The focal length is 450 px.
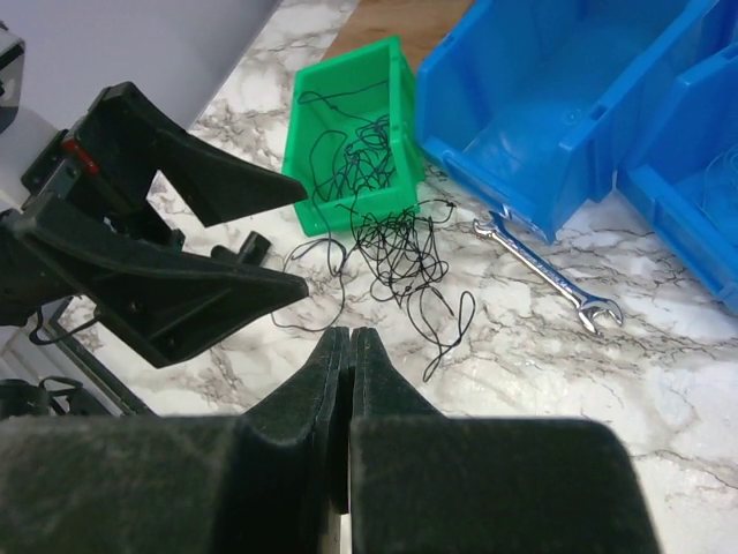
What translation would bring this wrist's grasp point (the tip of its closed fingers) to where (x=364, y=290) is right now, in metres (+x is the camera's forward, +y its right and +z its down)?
(0.288, -0.001, -0.009)

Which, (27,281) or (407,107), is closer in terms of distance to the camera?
(27,281)

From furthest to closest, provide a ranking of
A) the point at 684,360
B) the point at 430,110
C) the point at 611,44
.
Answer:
the point at 611,44 → the point at 430,110 → the point at 684,360

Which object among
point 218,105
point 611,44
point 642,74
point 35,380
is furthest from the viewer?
point 218,105

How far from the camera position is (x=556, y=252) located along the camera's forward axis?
1.235 ft

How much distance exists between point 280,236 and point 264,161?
0.126 metres

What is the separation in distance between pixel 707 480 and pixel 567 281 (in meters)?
0.157

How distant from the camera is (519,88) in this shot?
438 millimetres

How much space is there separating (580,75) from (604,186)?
5.22 inches

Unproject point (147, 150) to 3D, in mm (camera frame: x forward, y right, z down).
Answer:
(269, -135, -77)

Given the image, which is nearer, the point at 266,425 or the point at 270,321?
the point at 266,425

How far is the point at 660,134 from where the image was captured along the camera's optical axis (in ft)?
0.972

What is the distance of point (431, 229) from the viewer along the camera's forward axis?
432 mm

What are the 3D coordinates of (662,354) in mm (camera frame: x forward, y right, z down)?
(316, 205, 53)

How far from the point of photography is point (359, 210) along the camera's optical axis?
1.408 ft

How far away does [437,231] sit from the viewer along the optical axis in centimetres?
43.0

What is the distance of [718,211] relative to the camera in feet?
1.099

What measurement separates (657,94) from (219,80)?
660 millimetres

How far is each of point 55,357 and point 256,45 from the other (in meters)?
0.531

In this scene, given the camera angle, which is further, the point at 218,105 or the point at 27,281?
the point at 218,105

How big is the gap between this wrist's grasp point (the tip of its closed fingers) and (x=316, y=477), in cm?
9.5

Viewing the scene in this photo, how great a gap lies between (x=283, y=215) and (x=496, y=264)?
25.4 cm

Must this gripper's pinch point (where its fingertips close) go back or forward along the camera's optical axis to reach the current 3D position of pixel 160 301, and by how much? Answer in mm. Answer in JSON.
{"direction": "forward", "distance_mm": 73}

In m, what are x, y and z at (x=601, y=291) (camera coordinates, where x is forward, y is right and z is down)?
(0.350, 0.178, 0.009)

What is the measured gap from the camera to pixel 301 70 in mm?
485

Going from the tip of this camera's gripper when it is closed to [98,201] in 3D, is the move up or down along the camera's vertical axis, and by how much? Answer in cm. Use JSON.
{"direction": "up", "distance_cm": 6.2}

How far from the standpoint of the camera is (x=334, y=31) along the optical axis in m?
0.629
